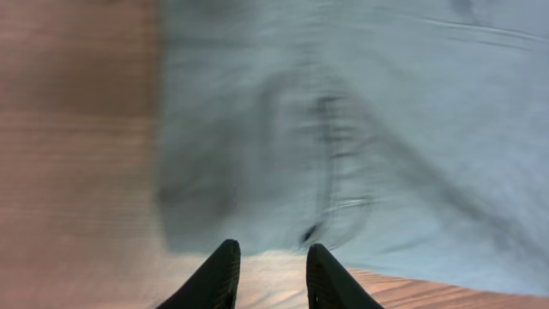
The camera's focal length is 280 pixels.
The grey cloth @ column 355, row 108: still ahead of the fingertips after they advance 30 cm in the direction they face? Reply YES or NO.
NO
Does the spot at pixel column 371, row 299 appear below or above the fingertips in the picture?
below
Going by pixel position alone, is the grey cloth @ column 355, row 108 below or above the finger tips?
above
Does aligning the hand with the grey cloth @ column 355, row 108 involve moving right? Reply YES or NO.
YES
